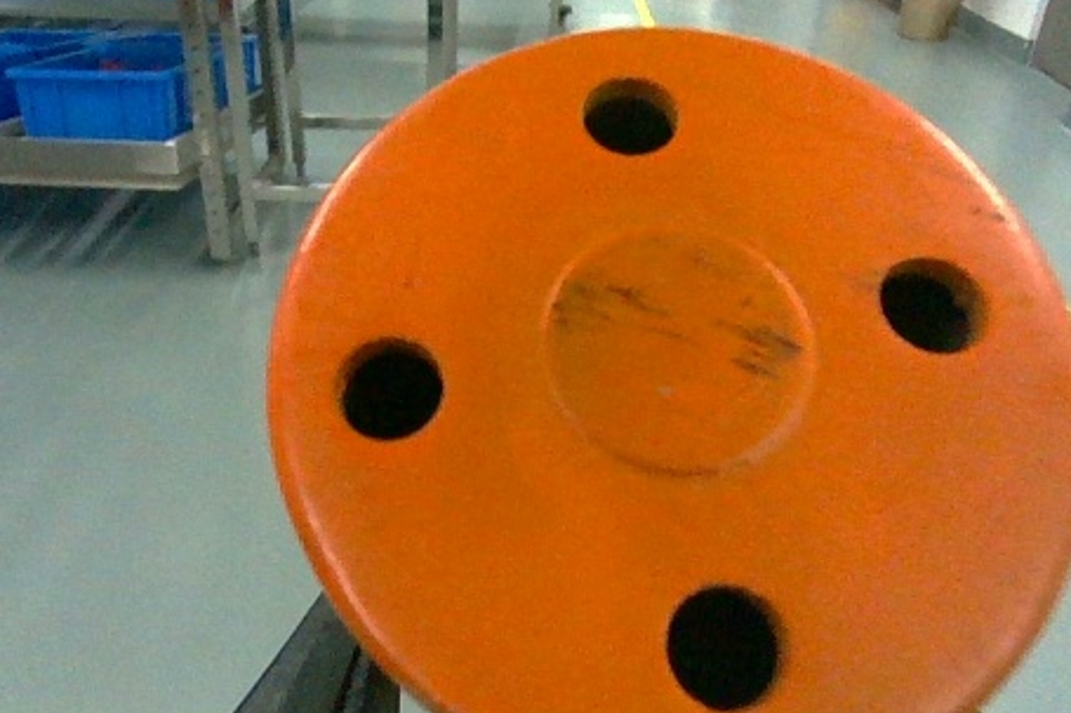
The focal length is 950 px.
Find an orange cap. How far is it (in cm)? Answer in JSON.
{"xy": [676, 408], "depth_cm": 7.7}
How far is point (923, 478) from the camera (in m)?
0.07
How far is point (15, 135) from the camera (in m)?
2.19
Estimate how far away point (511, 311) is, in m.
0.08
